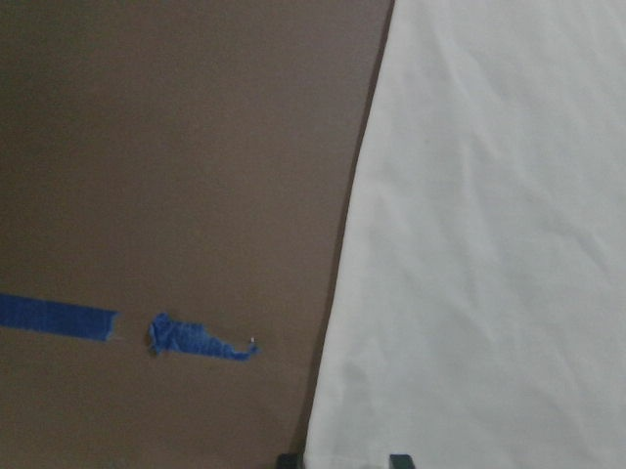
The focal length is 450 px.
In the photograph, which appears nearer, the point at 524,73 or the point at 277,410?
the point at 277,410

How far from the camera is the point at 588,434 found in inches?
7.08

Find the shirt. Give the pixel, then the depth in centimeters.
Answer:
(490, 244), 18.1 centimeters

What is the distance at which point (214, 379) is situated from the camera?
0.507ft

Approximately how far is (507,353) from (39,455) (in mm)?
166

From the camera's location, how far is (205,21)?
0.170 metres

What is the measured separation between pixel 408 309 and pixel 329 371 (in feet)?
0.124

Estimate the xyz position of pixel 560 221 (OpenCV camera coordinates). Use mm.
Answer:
(103, -7, 189)

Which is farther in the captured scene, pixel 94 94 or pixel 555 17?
pixel 555 17

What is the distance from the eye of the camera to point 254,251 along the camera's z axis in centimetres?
16.3

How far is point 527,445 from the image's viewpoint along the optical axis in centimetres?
17.4

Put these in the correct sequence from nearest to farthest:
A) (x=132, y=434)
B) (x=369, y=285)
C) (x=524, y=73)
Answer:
(x=132, y=434) → (x=369, y=285) → (x=524, y=73)

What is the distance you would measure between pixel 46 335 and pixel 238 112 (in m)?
0.099

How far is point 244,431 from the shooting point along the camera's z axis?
0.155 m

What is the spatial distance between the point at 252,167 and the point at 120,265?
0.186 feet

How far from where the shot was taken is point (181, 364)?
0.153 metres

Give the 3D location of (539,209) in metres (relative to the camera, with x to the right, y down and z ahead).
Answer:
(0.093, -0.011, 0.188)

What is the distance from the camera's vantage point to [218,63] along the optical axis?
0.169 metres
